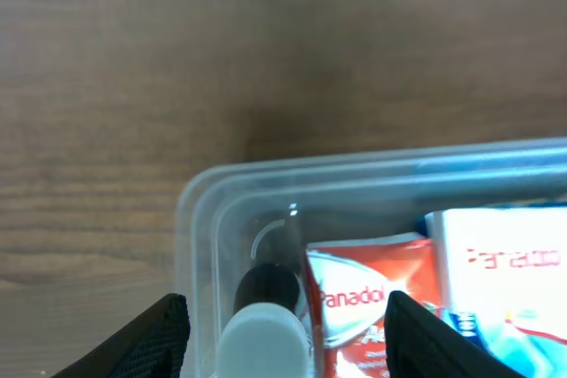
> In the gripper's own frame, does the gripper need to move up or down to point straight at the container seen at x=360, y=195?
down
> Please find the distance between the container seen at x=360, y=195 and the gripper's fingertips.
approximately 0.148 m
